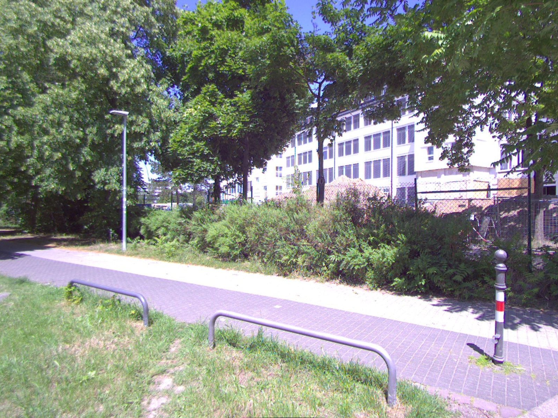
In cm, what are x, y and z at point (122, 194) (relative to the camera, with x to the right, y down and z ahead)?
(-619, -54, 1387)

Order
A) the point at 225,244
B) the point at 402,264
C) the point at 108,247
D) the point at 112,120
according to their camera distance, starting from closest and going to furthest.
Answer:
1. the point at 402,264
2. the point at 225,244
3. the point at 108,247
4. the point at 112,120

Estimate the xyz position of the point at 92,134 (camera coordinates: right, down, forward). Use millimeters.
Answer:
(-7183, -2750, 13499)

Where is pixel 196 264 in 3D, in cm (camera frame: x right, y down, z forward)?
(-214, 139, 898)

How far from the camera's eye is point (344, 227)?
7.31 meters

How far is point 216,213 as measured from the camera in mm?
11056

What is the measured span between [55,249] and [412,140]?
38.7 meters

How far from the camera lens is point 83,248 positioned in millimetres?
12146

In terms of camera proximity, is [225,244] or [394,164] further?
[394,164]

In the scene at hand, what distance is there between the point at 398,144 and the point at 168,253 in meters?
43.3

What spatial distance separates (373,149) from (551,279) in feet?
158

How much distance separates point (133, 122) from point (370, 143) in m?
44.7

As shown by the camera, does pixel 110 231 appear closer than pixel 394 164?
Yes

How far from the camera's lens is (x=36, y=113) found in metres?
12.9

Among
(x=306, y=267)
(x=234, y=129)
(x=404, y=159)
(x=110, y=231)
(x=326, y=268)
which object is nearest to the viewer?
(x=326, y=268)

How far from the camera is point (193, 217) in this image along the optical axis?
1108cm

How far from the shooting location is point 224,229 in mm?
9326

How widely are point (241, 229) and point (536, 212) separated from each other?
11836 mm

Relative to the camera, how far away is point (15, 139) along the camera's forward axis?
12.5 metres

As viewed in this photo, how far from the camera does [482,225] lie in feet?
47.2

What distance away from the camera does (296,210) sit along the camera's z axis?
844cm

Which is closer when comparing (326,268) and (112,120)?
(326,268)

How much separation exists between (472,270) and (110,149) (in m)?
13.6
